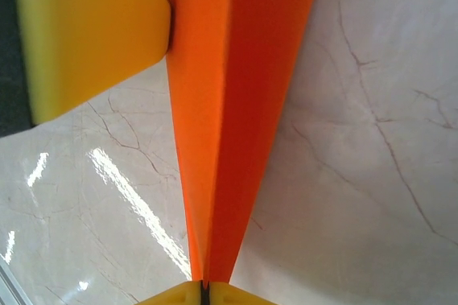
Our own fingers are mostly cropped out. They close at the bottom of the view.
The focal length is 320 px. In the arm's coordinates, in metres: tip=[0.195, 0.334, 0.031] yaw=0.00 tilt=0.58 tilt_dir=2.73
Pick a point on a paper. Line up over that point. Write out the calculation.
Paper: pixel (220, 146)
Spot straight below the gripper: (238, 265)
Offset right in the picture ~ 0.002 m
Offset up in the picture ~ 0.045 m
Picture right, in the arm's axes = (cos(yaw), sin(yaw)) = (cos(0.00), sin(0.00)) = (1.000, 0.000)
Picture up, in the arm's axes = (-sin(yaw), cos(yaw)) = (0.000, 1.000)
Move = offset right * picture right + offset up * picture up = 0.002 * (1.000, 0.000) + 0.045 * (0.000, 1.000) = (0.002, 0.045) m
Target = tip + move = (0.195, 0.334) + (0.002, 0.045) = (0.197, 0.379) m
Distance to move = sqrt(0.002**2 + 0.045**2) = 0.045 m
Already lined up (within 0.02 m)? 0.045 >= 0.02, so no
